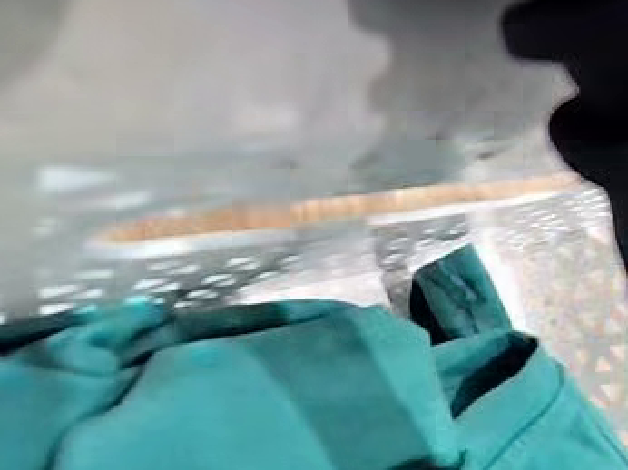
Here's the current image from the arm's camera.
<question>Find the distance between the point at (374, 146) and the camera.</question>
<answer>approximately 8.5 cm</answer>
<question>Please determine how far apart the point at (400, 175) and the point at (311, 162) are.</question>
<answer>approximately 1.9 cm</answer>
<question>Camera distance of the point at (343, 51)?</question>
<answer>approximately 6.7 cm</answer>
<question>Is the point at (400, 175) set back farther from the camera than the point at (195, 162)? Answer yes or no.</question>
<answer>yes</answer>
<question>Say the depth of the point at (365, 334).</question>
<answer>approximately 15.2 cm</answer>
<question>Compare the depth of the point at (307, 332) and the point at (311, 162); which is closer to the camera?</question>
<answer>the point at (311, 162)</answer>
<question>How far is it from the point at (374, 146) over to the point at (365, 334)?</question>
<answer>approximately 7.8 cm</answer>
